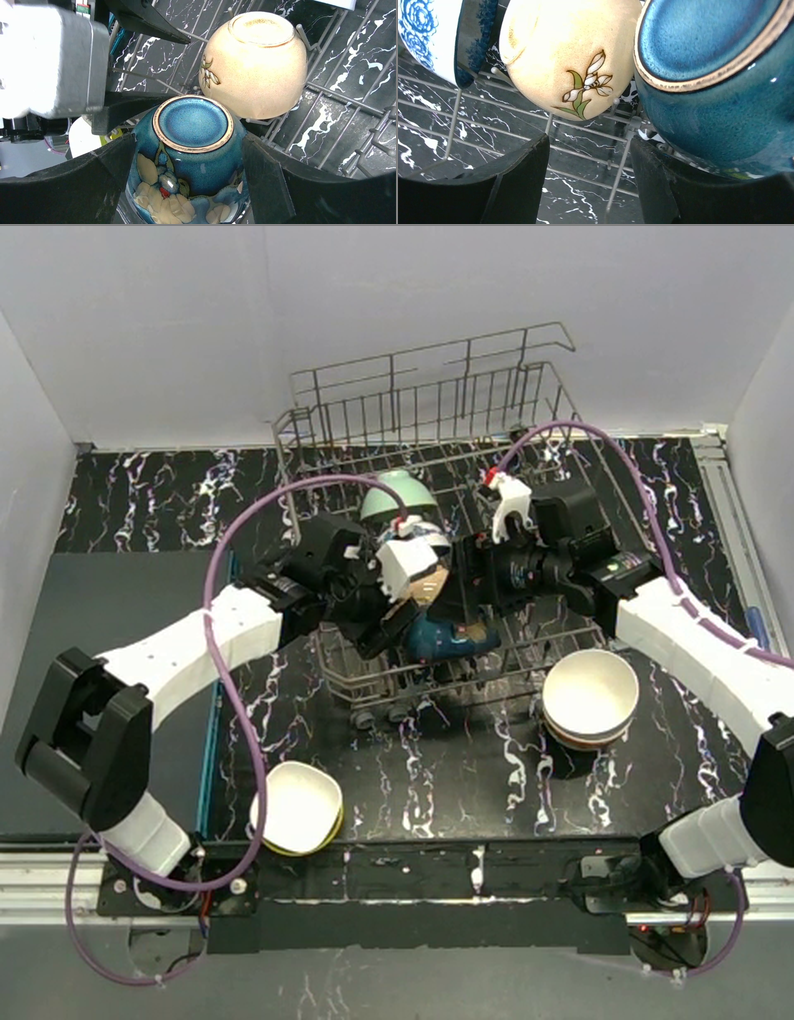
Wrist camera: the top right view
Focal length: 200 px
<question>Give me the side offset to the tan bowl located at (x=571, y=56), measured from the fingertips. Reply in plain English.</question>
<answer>Roughly 1.0 centimetres to the left for the tan bowl located at (x=571, y=56).</answer>
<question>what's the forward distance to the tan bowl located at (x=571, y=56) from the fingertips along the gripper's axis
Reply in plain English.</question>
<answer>It's 2.0 centimetres.</answer>
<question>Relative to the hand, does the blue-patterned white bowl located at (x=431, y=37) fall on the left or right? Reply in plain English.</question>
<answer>Left.</answer>
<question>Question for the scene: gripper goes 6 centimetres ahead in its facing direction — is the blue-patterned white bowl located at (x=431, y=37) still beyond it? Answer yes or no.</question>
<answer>no</answer>
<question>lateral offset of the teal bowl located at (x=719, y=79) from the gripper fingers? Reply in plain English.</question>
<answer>Approximately 4.3 centimetres to the right.</answer>
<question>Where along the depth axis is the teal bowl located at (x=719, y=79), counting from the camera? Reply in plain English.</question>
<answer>6.3 centimetres from the camera.</answer>
